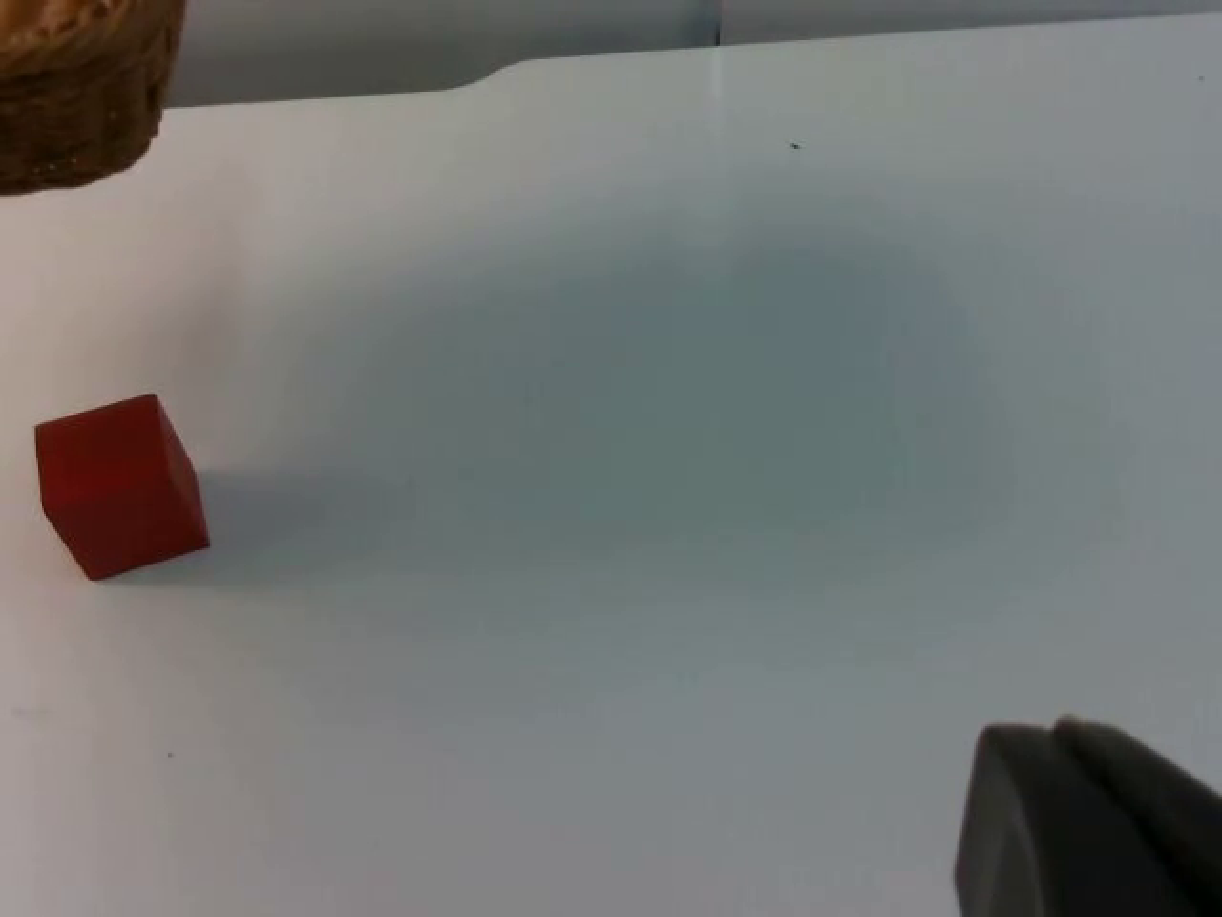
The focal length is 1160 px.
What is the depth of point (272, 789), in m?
0.425
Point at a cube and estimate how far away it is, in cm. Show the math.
Location: (121, 488)
Endpoints: (96, 410), (140, 566)
Apparent size = √((140 - 96)² + (566 - 410)²) = 162 px
True size ≈ 6.7 cm
Distance from the camera = focal length × true size / apparent size = 1160 × 6.7 / 162 = 48.0 cm
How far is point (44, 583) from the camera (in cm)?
49.0
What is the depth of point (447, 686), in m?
0.448
